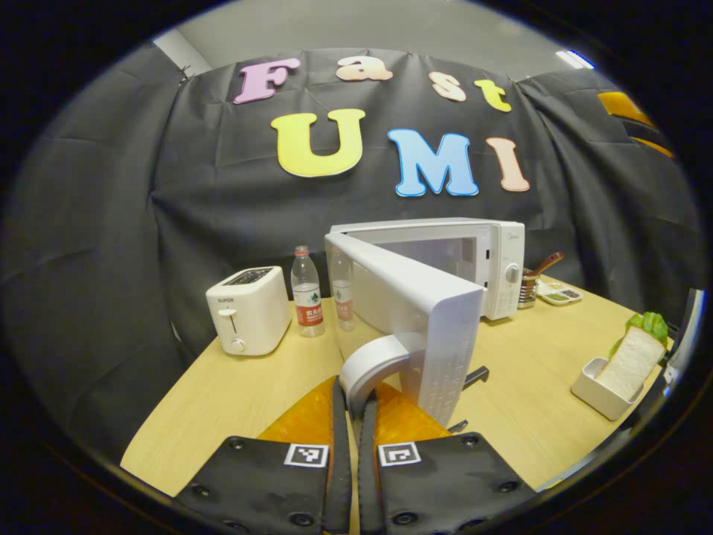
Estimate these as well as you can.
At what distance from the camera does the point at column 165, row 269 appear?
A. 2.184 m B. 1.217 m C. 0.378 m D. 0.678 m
D
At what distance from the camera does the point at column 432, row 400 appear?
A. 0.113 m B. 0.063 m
A
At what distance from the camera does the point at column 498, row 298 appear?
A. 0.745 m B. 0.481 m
B
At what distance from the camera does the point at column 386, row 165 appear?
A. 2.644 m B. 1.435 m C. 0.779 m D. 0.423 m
C
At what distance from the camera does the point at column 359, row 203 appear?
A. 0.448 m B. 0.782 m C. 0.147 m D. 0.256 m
B
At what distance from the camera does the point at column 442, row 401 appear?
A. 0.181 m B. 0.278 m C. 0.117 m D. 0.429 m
C
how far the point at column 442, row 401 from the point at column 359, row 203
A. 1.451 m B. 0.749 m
B
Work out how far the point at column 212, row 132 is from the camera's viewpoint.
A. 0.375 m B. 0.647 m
B
